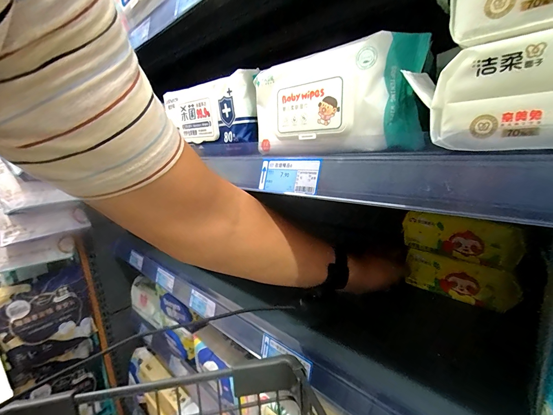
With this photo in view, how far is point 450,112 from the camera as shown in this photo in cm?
19.4

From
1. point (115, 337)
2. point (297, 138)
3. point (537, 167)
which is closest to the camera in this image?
point (537, 167)

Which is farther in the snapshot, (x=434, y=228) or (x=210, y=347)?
(x=210, y=347)

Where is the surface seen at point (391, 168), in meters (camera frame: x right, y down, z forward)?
(0.095, -0.032, 0.227)

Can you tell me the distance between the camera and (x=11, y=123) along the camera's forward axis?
160 mm

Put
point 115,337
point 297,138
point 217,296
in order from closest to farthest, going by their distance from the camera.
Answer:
point 297,138 → point 217,296 → point 115,337

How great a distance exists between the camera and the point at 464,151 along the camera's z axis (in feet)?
0.634

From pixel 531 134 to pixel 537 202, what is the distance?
0.135 feet

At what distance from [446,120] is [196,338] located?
2.042ft

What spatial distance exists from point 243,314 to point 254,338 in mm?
38

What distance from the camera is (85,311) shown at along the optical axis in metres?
0.807

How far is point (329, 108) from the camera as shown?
0.856 ft

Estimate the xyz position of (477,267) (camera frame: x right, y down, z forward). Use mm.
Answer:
(300, 90, 413)

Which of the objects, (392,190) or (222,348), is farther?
(222,348)

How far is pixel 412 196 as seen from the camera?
21.2 centimetres

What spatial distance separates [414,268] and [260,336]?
0.937ft

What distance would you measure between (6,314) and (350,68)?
95.7cm

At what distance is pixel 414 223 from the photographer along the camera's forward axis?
46.8 centimetres

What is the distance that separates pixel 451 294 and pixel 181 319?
0.566 m

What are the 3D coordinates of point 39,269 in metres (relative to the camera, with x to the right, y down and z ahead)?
(-0.657, 0.173, 0.767)

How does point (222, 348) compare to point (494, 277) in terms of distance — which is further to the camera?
point (222, 348)

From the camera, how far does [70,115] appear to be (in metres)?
0.165

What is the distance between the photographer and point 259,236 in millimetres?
318
